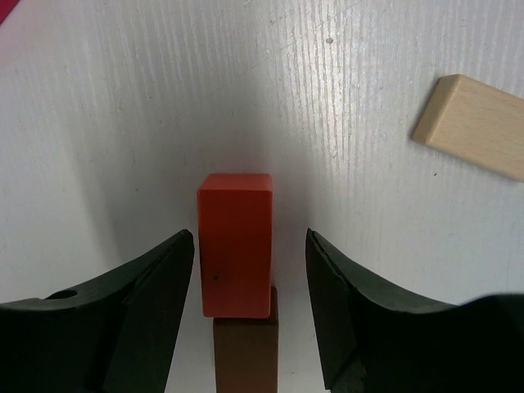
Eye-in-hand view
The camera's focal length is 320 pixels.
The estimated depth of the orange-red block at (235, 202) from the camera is 12.1 cm.
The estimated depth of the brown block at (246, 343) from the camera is 14.6 cm.
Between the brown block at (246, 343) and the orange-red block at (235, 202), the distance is 6.9 cm.
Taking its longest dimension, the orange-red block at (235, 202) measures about 6.1 cm.
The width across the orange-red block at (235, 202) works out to 2.8 cm.
